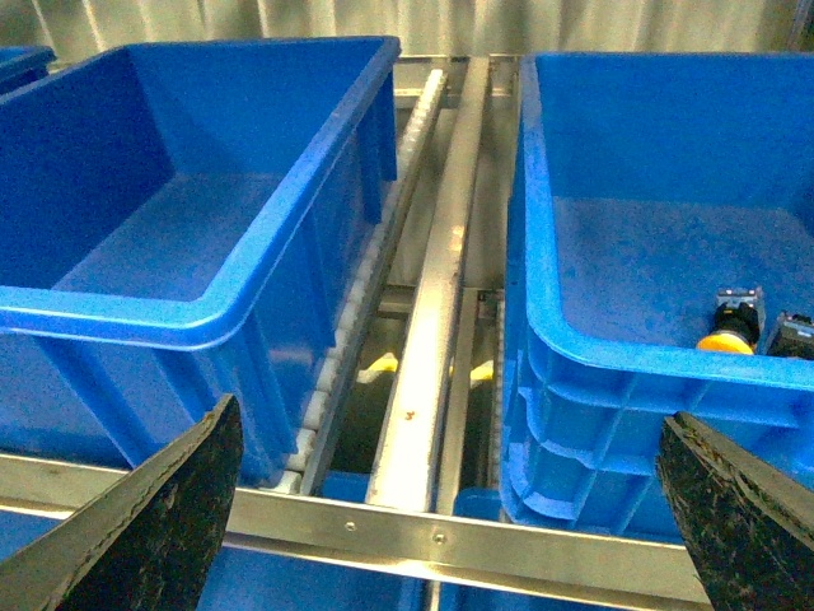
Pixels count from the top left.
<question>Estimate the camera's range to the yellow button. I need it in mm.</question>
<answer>399 mm</answer>
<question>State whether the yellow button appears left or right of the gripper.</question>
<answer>right</answer>
